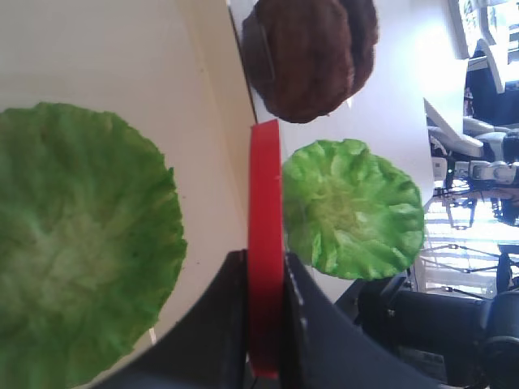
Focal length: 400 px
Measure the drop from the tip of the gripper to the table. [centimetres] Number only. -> 11
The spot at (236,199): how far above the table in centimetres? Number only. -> 0
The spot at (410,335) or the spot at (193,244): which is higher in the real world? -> spot at (410,335)
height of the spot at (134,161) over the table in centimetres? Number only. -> 2
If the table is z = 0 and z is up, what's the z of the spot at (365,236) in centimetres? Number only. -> 6
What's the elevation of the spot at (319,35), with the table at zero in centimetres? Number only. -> 7
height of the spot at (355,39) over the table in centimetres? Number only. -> 8
